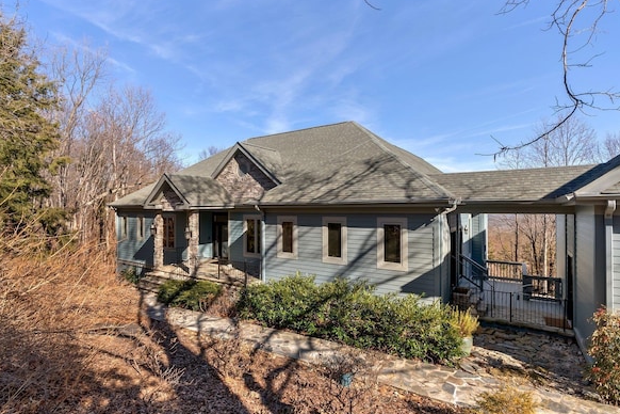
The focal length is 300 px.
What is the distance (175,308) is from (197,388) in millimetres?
6039

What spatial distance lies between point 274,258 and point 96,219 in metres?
19.0

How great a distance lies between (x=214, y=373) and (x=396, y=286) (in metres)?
5.78

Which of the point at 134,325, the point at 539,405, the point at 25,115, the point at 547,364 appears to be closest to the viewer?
the point at 539,405

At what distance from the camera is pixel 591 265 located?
6.73 m

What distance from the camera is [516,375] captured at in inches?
247

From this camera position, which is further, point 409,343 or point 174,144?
point 174,144

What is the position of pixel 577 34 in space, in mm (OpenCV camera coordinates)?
(3308, -2122, 3601)

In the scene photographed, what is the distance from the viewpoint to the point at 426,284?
9104 millimetres

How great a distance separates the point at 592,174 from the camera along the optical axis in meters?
9.53

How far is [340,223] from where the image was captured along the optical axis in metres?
10.9

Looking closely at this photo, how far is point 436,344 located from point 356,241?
4.34m

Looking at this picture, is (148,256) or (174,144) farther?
(174,144)

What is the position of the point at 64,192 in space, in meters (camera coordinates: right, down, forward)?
(-17.50, -1.04, 22.24)

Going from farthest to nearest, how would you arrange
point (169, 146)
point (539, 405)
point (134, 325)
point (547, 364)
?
1. point (169, 146)
2. point (134, 325)
3. point (547, 364)
4. point (539, 405)

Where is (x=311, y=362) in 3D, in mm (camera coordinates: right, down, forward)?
(50, 3493, 6883)

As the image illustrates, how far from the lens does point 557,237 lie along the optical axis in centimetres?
1487

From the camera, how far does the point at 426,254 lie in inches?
360

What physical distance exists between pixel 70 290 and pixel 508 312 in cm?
1232

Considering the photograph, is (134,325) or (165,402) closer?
(165,402)

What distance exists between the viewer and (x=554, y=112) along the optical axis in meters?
4.22

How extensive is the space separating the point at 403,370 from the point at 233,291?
681 cm

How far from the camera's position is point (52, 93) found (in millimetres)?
17908
